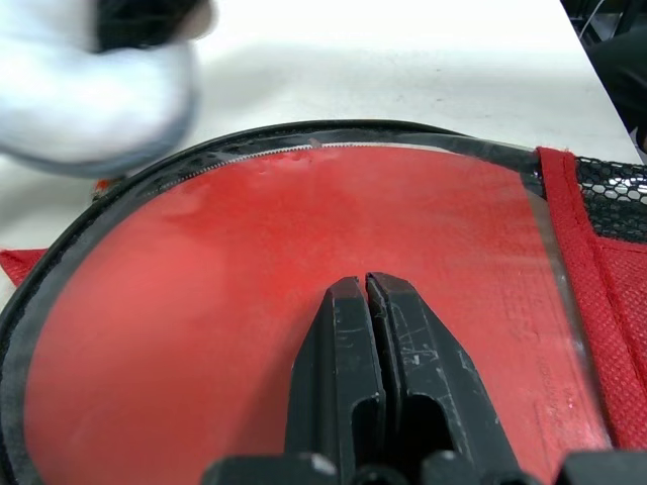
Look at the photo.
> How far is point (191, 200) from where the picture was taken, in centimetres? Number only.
14
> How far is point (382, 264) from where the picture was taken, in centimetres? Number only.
12
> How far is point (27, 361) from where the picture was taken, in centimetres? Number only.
10
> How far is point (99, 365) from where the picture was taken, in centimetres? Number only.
10
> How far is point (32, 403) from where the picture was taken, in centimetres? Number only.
9
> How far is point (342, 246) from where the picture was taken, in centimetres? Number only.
12
